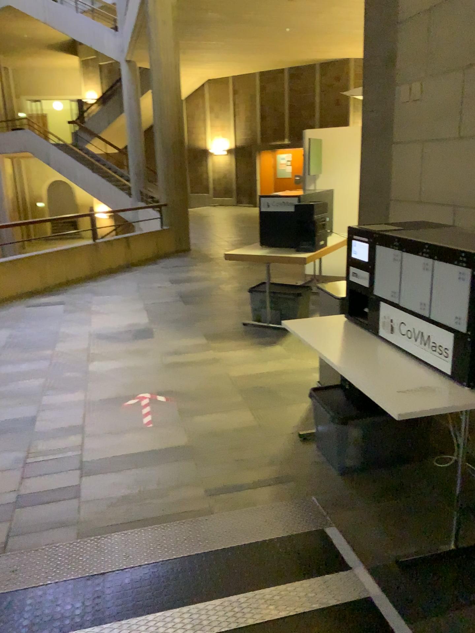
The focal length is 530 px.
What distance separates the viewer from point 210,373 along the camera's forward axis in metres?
4.05

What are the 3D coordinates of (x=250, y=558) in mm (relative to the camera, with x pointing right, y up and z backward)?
(54, -996, -2104)

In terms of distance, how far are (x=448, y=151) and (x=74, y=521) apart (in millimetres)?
2934

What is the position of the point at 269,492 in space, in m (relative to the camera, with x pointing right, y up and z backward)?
(0.16, -0.89, -2.57)

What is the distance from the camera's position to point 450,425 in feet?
8.80

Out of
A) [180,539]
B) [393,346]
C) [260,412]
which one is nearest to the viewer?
[180,539]

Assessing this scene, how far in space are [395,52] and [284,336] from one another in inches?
94.6

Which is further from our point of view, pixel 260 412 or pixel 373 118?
pixel 373 118

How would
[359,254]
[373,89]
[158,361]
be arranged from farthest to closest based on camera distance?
[158,361], [373,89], [359,254]

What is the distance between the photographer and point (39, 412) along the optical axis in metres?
3.49

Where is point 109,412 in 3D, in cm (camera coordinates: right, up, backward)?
(-84, -68, -345)

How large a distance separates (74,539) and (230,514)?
2.26ft

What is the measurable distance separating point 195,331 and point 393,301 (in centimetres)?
280

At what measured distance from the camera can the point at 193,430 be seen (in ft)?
10.5

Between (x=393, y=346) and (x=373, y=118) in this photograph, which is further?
(x=373, y=118)

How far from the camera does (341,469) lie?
107 inches

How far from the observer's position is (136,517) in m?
2.42

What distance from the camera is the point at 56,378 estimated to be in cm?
404

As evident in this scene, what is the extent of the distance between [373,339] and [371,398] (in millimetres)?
658

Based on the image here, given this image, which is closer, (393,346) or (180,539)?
(180,539)

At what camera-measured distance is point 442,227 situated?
3346mm

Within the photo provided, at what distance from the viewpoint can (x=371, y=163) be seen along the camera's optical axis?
3.87 metres

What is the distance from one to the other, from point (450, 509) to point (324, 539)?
0.63m
